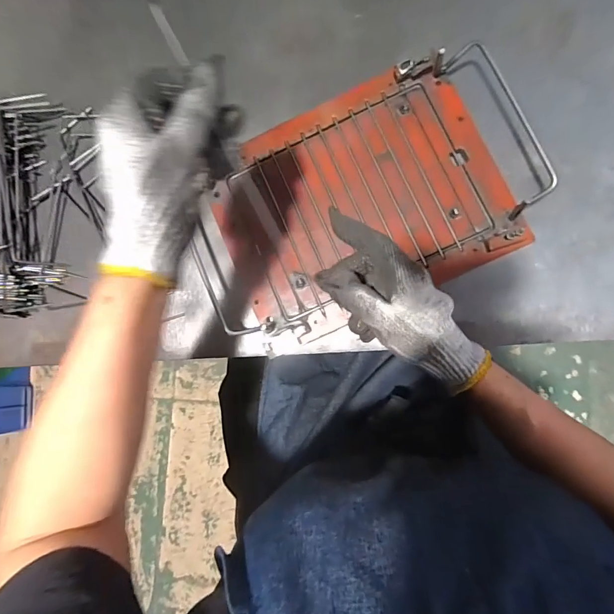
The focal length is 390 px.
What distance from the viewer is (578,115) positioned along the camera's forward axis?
0.42m

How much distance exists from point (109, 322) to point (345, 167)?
0.30 metres

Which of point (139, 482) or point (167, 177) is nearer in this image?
point (167, 177)

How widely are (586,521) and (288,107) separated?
46.7cm

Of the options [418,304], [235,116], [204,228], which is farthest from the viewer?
[204,228]

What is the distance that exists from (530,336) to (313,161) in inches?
11.93

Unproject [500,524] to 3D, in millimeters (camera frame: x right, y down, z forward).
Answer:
(114, 129, 228)

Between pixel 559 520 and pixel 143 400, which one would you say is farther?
pixel 143 400

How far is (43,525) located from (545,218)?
50.4cm

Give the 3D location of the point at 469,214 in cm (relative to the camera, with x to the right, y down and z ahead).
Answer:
(17.4, -9.8, 41.7)

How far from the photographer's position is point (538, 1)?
1.484 ft

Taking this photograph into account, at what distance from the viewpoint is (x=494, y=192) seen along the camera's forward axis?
41.5 centimetres

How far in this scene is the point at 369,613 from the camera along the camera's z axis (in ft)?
0.63

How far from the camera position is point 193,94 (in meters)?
0.25

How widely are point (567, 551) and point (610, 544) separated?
0.04m

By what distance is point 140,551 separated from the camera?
117.0 centimetres

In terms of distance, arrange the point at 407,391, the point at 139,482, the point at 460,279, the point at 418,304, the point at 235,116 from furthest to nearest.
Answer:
1. the point at 139,482
2. the point at 407,391
3. the point at 460,279
4. the point at 418,304
5. the point at 235,116

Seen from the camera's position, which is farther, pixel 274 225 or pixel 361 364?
pixel 361 364

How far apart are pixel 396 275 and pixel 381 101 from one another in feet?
0.80

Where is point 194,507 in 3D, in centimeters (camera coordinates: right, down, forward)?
(-32.9, 58.5, 115.0)

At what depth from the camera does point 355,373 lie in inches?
22.04

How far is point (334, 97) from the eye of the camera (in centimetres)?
45.1

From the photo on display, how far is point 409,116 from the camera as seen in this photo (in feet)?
1.43
